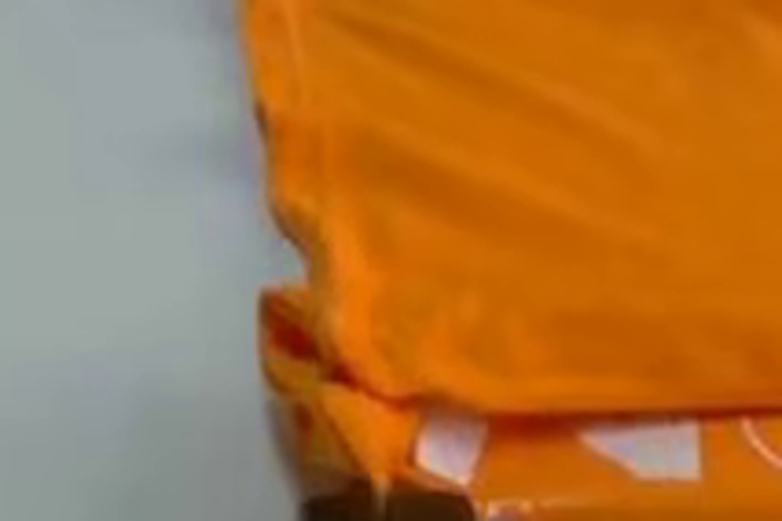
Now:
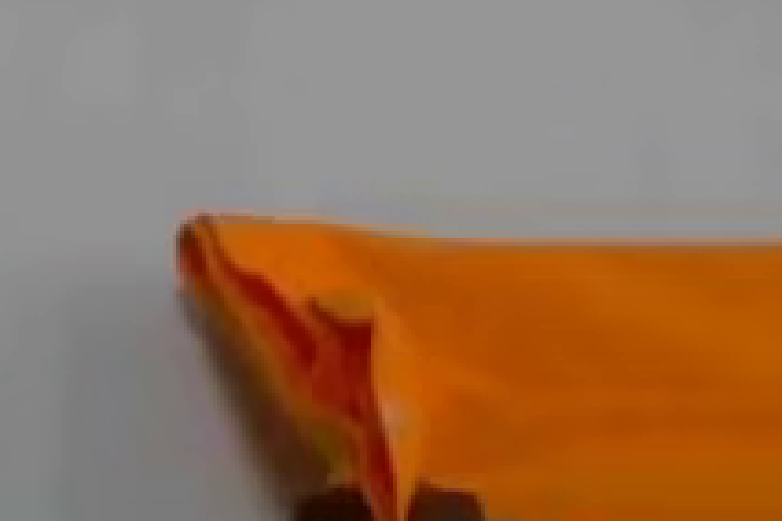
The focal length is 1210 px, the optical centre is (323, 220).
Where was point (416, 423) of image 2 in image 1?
[365, 330]
